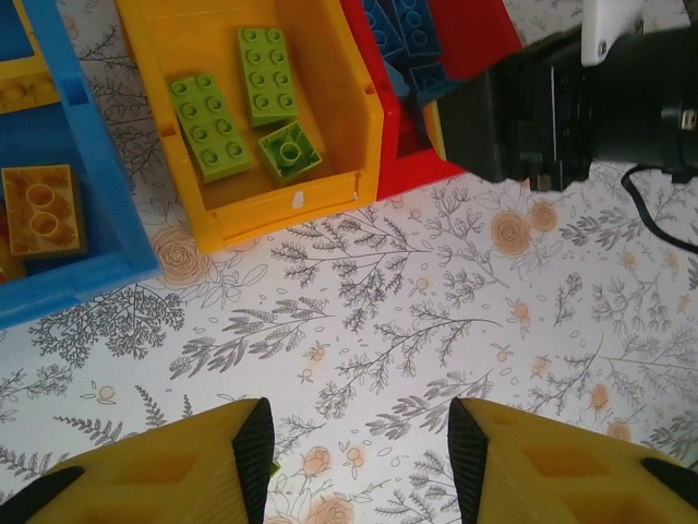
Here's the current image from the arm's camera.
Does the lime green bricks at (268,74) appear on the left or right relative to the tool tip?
left
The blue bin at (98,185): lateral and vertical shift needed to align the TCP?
left: 10cm; up: 3cm
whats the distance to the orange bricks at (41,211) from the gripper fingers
approximately 23cm
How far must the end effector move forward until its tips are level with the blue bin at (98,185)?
approximately 9cm
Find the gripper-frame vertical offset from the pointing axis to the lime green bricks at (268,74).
up: 6cm
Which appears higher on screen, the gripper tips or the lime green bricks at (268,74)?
the lime green bricks at (268,74)
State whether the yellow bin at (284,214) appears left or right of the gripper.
left
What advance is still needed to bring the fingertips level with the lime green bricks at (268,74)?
approximately 24cm
